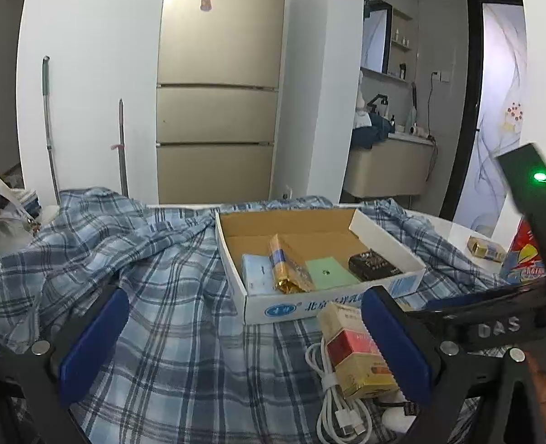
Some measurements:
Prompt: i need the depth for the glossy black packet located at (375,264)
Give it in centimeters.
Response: approx. 34.9cm

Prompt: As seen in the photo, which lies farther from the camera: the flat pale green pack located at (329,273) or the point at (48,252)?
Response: the flat pale green pack located at (329,273)

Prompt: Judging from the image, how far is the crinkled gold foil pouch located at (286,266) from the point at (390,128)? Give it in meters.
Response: approx. 1.516m

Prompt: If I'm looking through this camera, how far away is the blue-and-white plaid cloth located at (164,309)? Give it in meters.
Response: approx. 0.264m

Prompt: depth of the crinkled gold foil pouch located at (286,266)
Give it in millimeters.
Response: approx. 283mm

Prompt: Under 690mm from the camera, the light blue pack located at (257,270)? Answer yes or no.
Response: yes

